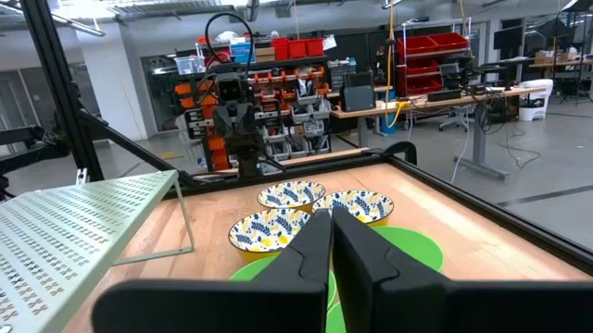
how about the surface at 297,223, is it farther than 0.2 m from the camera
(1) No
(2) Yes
2
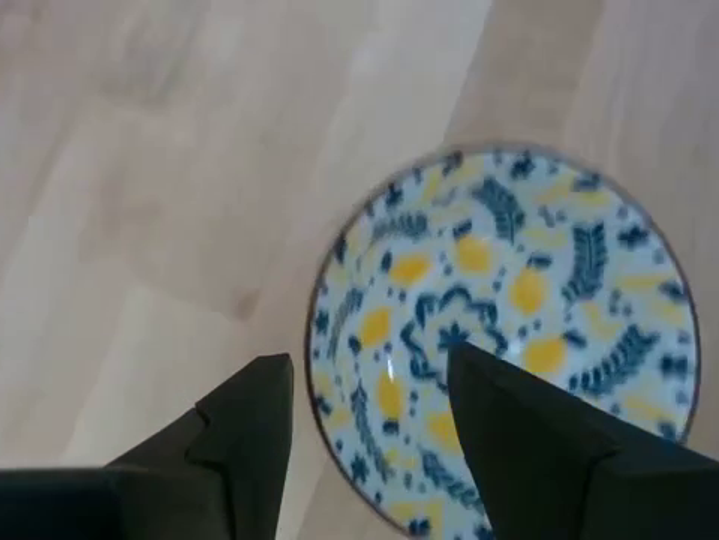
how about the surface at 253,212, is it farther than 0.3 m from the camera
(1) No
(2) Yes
1
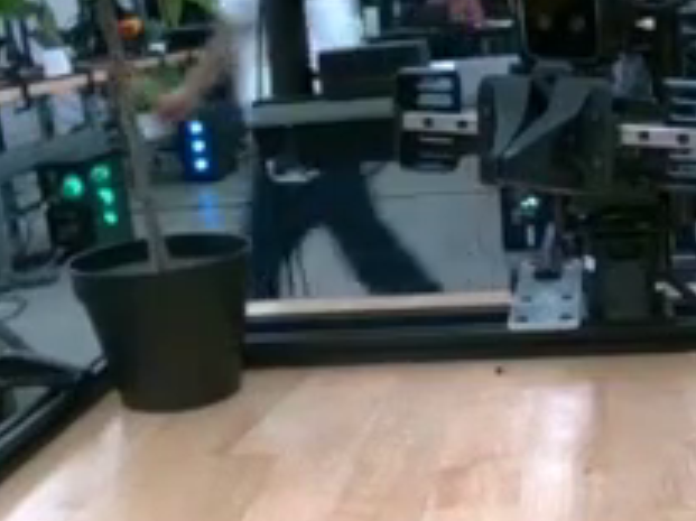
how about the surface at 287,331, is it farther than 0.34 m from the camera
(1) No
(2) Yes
2
